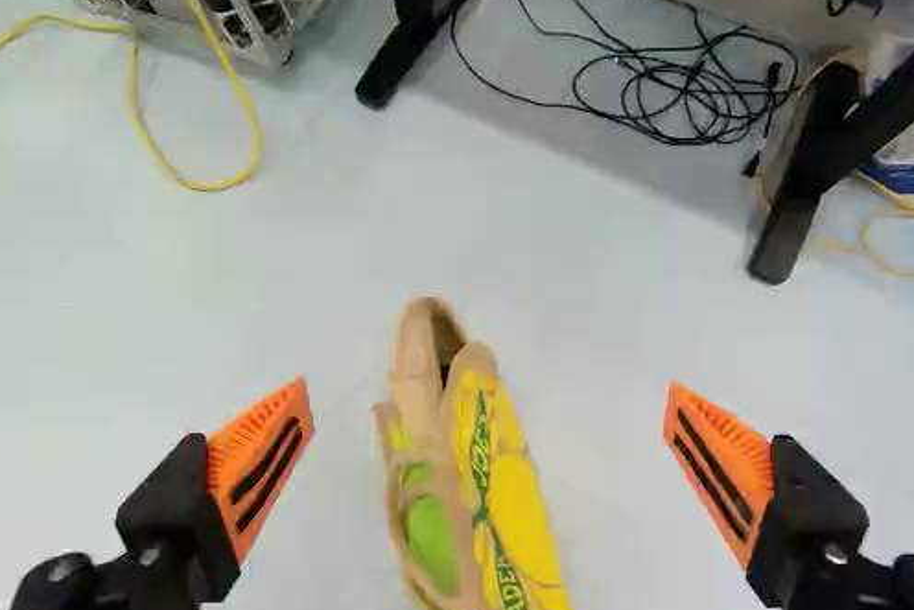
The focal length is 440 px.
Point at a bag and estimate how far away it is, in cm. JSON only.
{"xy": [465, 509], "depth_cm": 46.0}
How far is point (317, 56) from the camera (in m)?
1.001
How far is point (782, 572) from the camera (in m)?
0.112
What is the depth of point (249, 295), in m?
0.819
